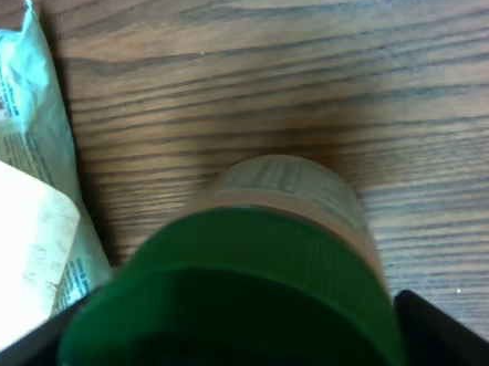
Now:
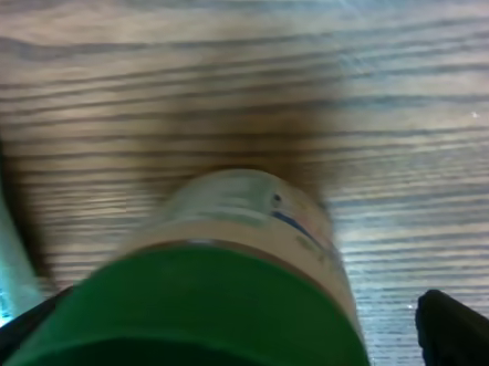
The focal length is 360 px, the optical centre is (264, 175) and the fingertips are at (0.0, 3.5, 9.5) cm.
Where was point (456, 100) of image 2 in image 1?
out of view
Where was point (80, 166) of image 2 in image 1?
[145, 166]
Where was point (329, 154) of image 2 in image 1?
[371, 144]
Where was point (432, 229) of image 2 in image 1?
[476, 213]
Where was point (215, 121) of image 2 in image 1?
[263, 119]
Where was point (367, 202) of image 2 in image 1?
[411, 189]
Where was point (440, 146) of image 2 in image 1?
[482, 131]
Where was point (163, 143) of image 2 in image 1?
[217, 141]
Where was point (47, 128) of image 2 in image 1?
[117, 134]
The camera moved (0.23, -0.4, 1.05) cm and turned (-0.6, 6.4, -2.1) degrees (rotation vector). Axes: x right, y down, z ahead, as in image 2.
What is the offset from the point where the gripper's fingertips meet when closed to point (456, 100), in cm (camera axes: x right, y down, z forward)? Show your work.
Same point in image 1: out of view, so can't triangulate
Depth: about 11.5 cm
Right of the camera = (x - centre x) * depth / focal length = (456 - 264) * 11.5 / 360 = 6.1 cm
Down from the camera = (y - centre y) * depth / focal length = (100 - 175) * 11.5 / 360 = -2.4 cm
Offset = (right, down, depth) - fingertips = (6.1, -2.4, 11.5) - (0.0, 3.5, 9.5) = (6.1, -5.9, 2.0) cm
If I closed now, would that point be between the fingertips? no
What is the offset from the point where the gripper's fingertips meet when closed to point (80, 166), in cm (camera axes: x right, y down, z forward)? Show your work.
Same point in image 1: (145, 166)
Lens distortion: small
Without the rotation = (145, 166) rotated by (0.6, -6.4, 2.1) degrees = (99, 156)
Shift in x = 99 - 80 = 19 px
Pixels from centre = 99 - 264 = -165 px
Depth = (focal length * move right - pixels from centre * move ahead) / shift = (360 * 0.23 - (-165) * 1.05) / 19 = (82.8 - (-173.25)) / 19 = 256.05 / 19 = 13.5 cm
Right of the camera = (x - centre x) * depth / focal length = (80 - 264) * 13.5 / 360 = -6.9 cm
Down from the camera = (y - centre y) * depth / focal length = (166 - 175) * 13.5 / 360 = -0.3 cm
Offset = (right, down, depth) - fingertips = (-6.9, -0.3, 13.5) - (0.0, 3.5, 9.5) = (-6.9, -3.8, 4.0) cm
If I closed now, would that point be between the fingertips? no
